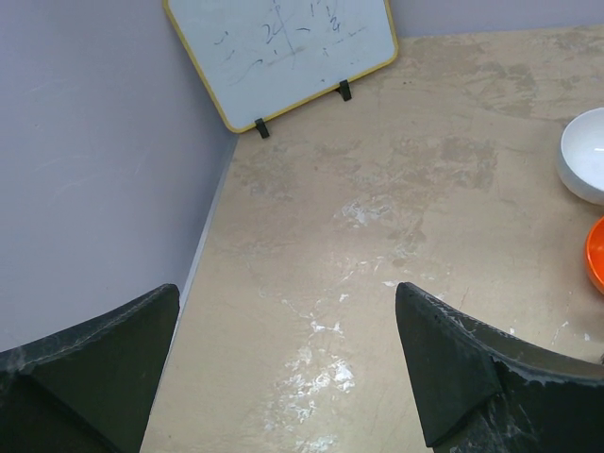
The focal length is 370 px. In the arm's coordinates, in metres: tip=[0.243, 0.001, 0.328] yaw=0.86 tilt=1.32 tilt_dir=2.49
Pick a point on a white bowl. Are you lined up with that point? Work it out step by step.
White bowl: pixel (581, 143)
Going straight down, the gripper lands at: (363, 374)
Gap right in the image ≈ 0.279 m
Gap up in the image ≈ 0.237 m
Image right, in the arm's axes = (cos(yaw), sin(yaw)) = (cos(0.86), sin(0.86)) = (0.652, 0.758)
Image up, in the arm's axes = (-sin(yaw), cos(yaw)) = (-0.758, 0.652)
Move = gap right * image right + gap up * image up = 0.279 * (0.652, 0.758) + 0.237 * (-0.758, 0.652) = (0.002, 0.366) m
New position = tip + move = (0.243, 0.001) + (0.002, 0.366) = (0.245, 0.367) m
Distance to move = sqrt(0.002^2 + 0.366^2) = 0.366 m
Lined up (within 0.02 m)? 0.366 >= 0.02, so no
